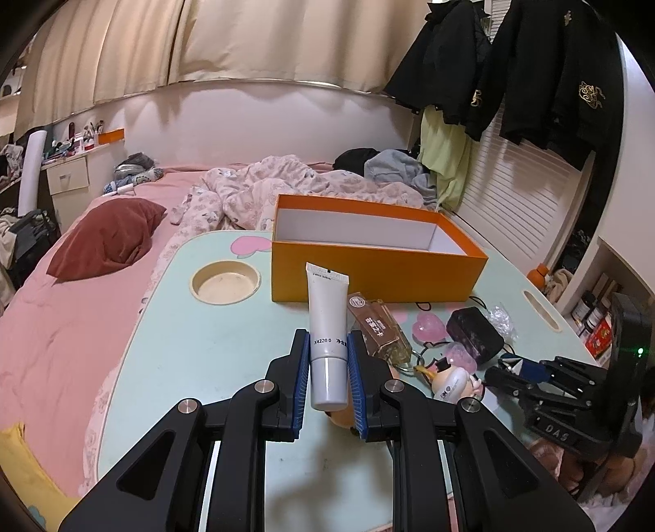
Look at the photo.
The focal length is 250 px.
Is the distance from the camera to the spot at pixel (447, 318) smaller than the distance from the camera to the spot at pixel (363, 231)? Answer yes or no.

yes

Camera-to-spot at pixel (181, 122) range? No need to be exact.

111 centimetres

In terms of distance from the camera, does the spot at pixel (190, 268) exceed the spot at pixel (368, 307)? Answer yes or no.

yes

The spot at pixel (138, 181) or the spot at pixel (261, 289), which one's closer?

the spot at pixel (261, 289)

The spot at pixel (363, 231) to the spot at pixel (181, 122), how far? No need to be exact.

145 centimetres

